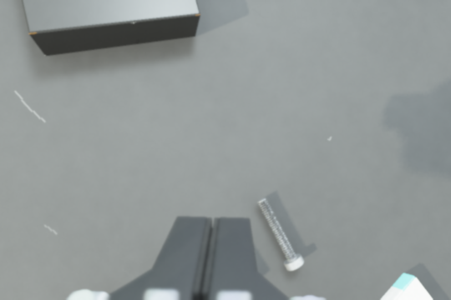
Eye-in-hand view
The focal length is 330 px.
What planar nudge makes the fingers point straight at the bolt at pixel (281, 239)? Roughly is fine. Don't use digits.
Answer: right three centimetres, down eight centimetres
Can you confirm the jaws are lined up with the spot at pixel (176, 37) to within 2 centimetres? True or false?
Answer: false
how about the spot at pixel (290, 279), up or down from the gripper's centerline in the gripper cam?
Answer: down
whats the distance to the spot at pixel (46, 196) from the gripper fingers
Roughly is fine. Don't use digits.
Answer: thirteen centimetres
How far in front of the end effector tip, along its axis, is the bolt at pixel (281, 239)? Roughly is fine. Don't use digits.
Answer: eight centimetres
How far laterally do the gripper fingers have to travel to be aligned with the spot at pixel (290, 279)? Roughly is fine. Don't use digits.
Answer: right three centimetres
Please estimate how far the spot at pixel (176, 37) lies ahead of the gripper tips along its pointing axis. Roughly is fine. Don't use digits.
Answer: fourteen centimetres
